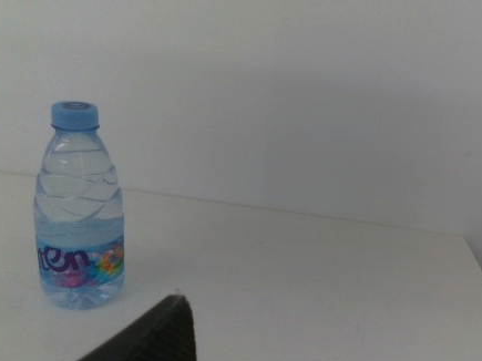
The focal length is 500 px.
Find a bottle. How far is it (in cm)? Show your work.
Position in the image: (79, 216)
Endpoints: (72, 102), (84, 308)
Apparent size = sqrt((84 - 72)^2 + (308 - 102)^2) = 206 px
True size: about 16.5 cm
Depth = focal length * true size / apparent size = 500 * 16.5 / 206 = 40.0 cm
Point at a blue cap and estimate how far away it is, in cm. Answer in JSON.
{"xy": [73, 114], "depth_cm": 36.7}
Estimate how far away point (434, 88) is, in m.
0.60
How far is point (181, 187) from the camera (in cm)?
64.9
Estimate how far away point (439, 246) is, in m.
0.64
